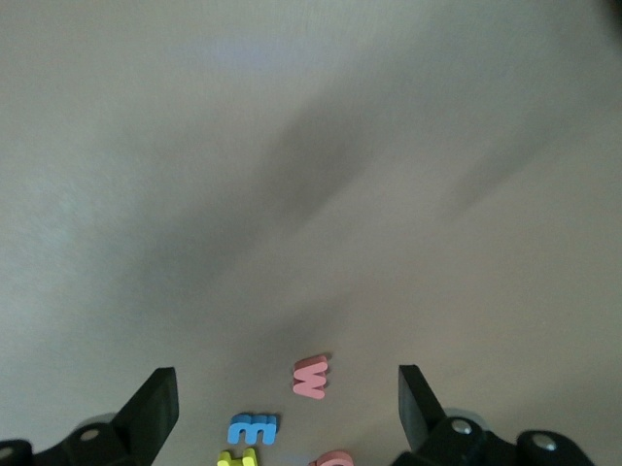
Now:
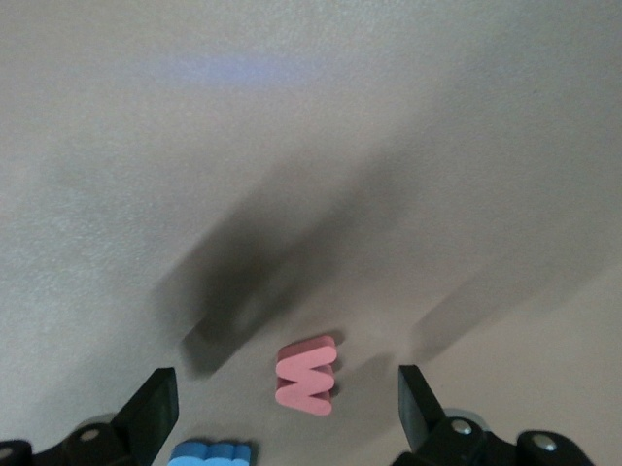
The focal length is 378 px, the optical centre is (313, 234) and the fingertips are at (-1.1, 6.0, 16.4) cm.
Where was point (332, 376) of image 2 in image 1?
[325, 377]
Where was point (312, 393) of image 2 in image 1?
[313, 387]
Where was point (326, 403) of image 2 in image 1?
[321, 392]
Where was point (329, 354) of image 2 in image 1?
[324, 366]
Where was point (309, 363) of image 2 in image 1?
[312, 371]
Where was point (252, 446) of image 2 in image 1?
[277, 416]
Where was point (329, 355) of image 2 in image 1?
[324, 367]
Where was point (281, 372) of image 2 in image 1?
[297, 376]
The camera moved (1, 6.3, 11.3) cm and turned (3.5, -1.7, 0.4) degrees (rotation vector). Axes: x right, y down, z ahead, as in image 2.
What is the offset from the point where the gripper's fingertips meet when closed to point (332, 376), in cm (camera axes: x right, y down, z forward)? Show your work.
Same point in image 1: (325, 377)
Lens distortion: small
With the camera's turn undone = (325, 377) rotated by (-3.5, 1.7, -0.4) degrees = (338, 404)
Disparity in y = 404 - 376 = 28 px
Pixels from centre = 404 - 234 = 170 px
Depth = (focal length · move down - pixels from centre · move ahead) / disparity = (378 · 6.3 - 170 · 11.3) / 28 = (2381.4 - 1921) / 28 = 460.4 / 28 = 16.4 cm
Right of the camera = (x - centre x) · depth / focal length = (332 - 313) · 16.4 / 378 = 0.8 cm
Down from the camera = (y - centre y) · depth / focal length = (376 - 234) · 16.4 / 378 = 6.2 cm
Offset = (right, down, depth) - fingertips = (0.8, 6.2, 16.4) - (-1.1, 6.0, 16.4) = (1.9, 0.2, 0.0) cm
Between the fingers? yes
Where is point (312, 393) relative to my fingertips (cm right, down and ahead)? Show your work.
Same point in image 1: (313, 387)
Lens distortion: small
With the camera's turn undone = (313, 387) rotated by (-3.5, 1.7, -0.4) degrees = (326, 415)
Disparity in y = 415 - 393 = 22 px
Pixels from centre = 415 - 234 = 181 px
Depth = (focal length · move down - pixels from centre · move ahead) / disparity = (378 · 6.3 - 181 · 11.3) / 22 = (2381.4 - 2045.3) / 22 = 336.1 / 22 = 15.3 cm
Right of the camera = (x - centre x) · depth / focal length = (312 - 313) · 15.3 / 378 = 0.0 cm
Down from the camera = (y - centre y) · depth / focal length = (393 - 234) · 15.3 / 378 = 6.4 cm
Offset = (right, down, depth) - fingertips = (0.0, 6.4, 15.3) - (-1.1, 6.0, 16.4) = (1.1, 0.4, -1.1) cm
Between the fingers? yes
